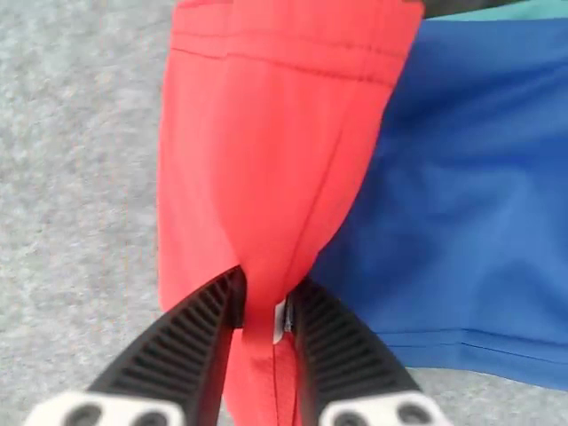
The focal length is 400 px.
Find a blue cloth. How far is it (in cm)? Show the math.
Position in the image: (446, 256)
Opposite edges: (440, 21), (440, 366)
Apparent size = 366 - 21 = 345 px
Real size ≈ 15.3 cm
Distance from the camera = focal length * real size / apparent size = 400 * 15.3 / 345 = 17.7 cm
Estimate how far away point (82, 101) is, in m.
0.225
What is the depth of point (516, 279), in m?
0.178
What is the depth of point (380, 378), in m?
0.085
